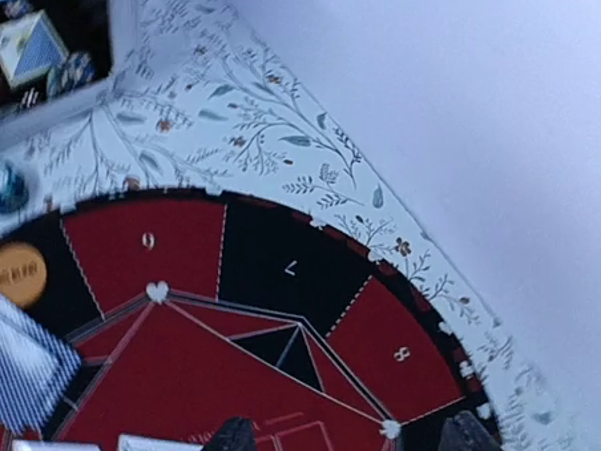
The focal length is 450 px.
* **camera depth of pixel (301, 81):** 50.2 centimetres
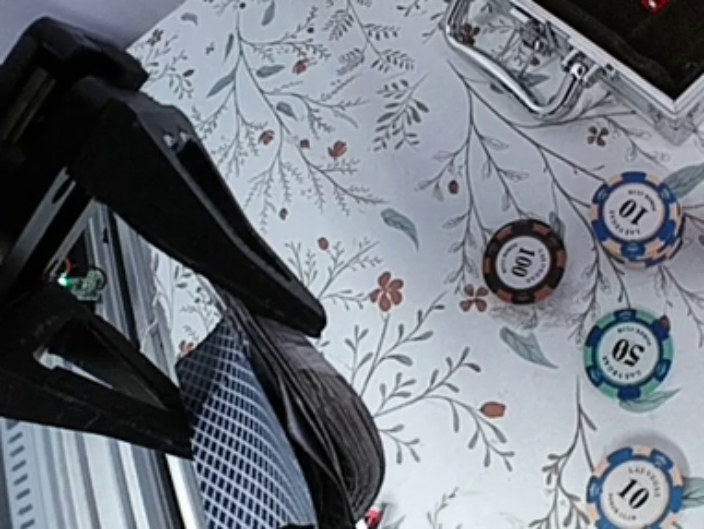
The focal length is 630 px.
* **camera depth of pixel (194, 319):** 36.5 centimetres
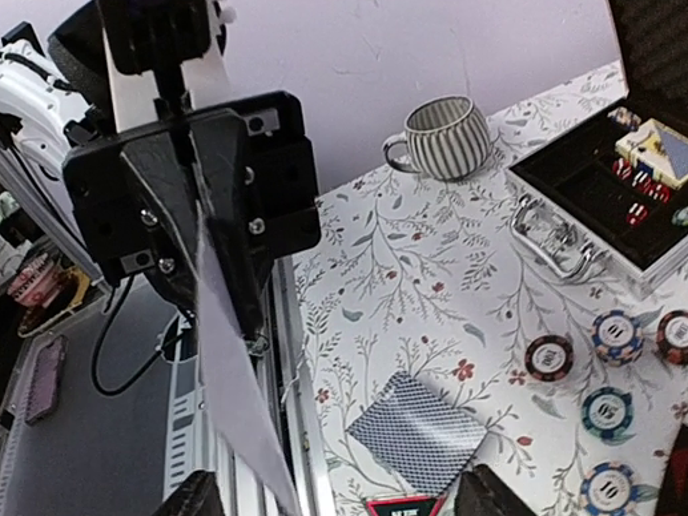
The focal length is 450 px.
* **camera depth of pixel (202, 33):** 13.8 centimetres
